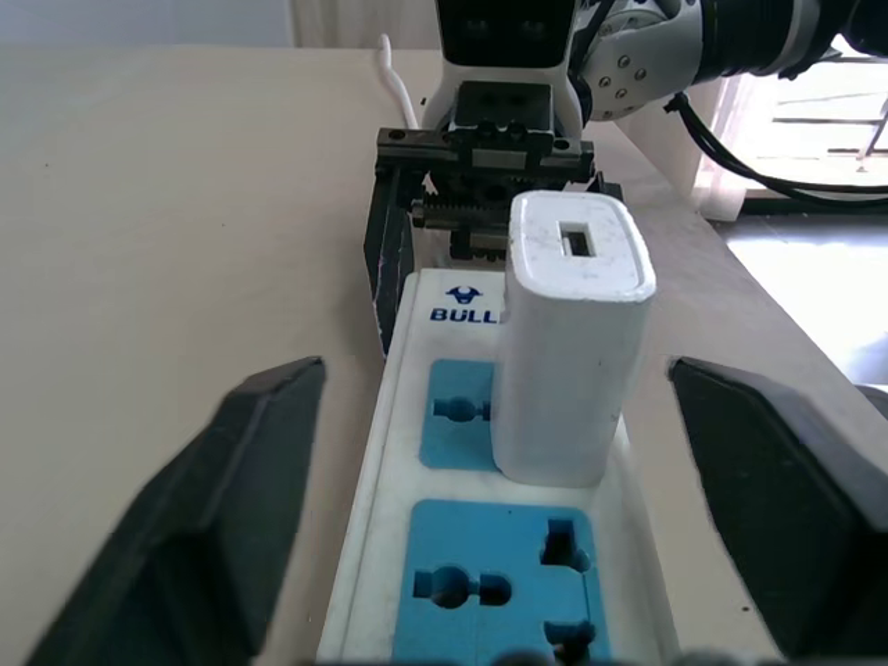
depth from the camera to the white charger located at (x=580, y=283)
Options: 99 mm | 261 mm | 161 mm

99 mm

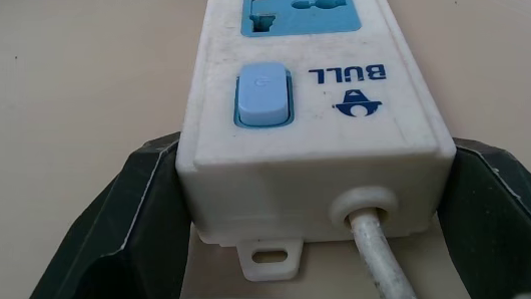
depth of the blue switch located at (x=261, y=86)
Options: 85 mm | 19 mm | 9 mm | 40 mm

85 mm

